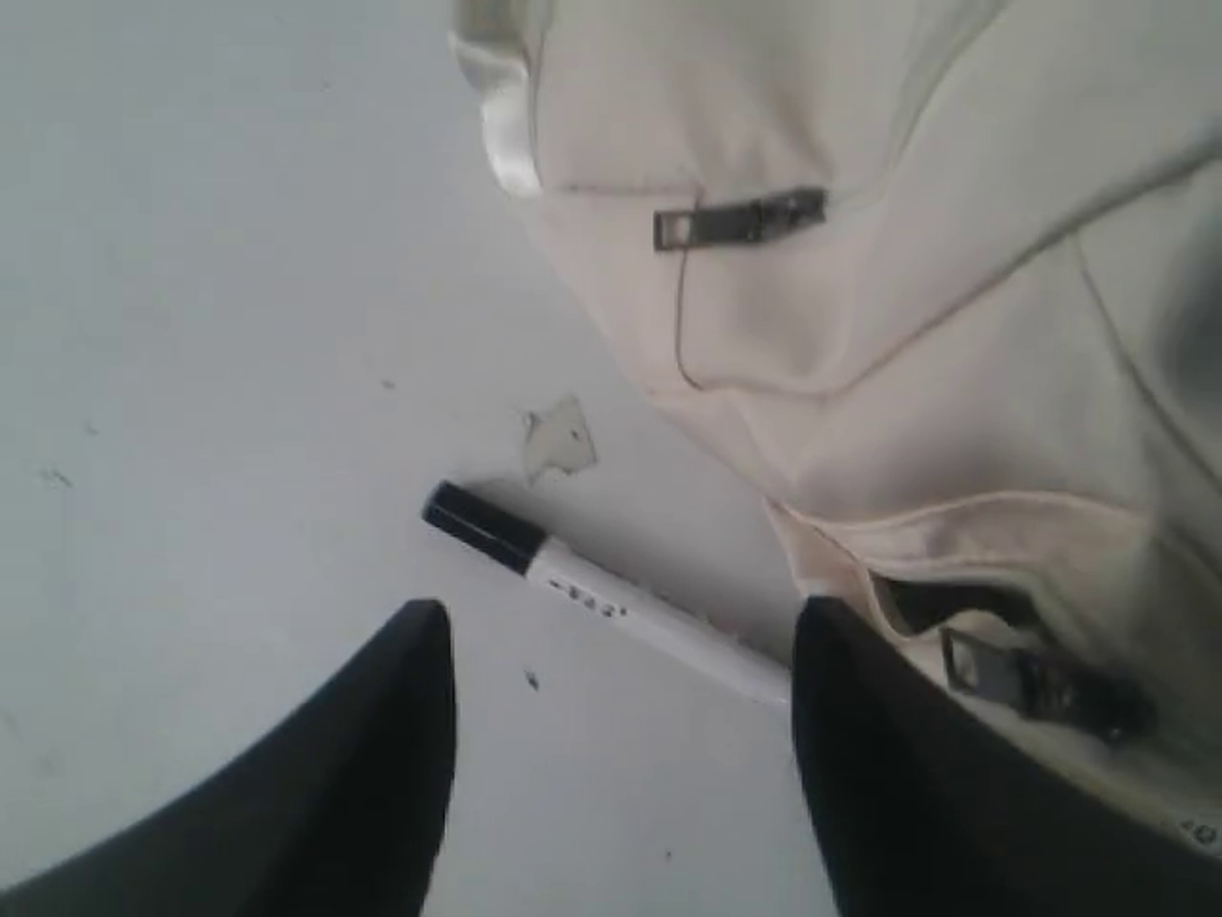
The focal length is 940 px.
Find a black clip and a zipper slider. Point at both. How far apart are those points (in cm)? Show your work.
Black clip: pixel (1037, 686), depth ≈ 13.8 cm
Zipper slider: pixel (757, 220), depth ≈ 21.2 cm
Offset in the image plane ≈ 8.8 cm
Depth offset = 21.2 - 13.8 = 7.4 cm
Distance = √(offset in the image plane² + depth offset²) = √(8.8² + 7.4²) = 11.5 cm
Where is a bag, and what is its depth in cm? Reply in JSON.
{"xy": [898, 243], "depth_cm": 15.1}
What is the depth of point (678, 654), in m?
0.249
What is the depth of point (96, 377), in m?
0.275
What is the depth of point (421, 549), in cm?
26.4
